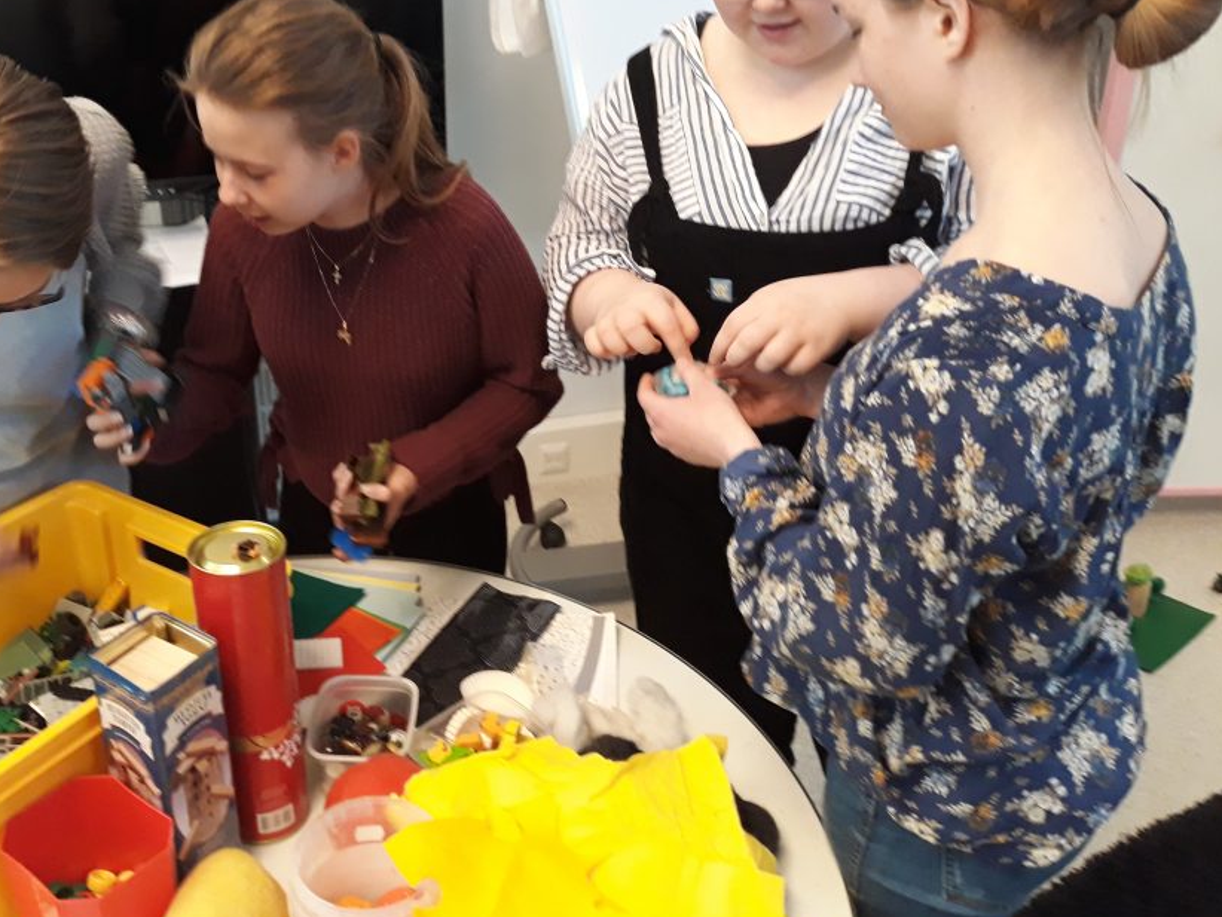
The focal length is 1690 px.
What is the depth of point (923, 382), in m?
1.095
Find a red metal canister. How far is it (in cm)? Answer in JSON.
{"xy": [254, 671], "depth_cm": 121.7}
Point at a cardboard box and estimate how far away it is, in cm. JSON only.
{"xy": [170, 730], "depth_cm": 116.1}
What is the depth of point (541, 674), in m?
1.434
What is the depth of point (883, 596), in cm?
112.8
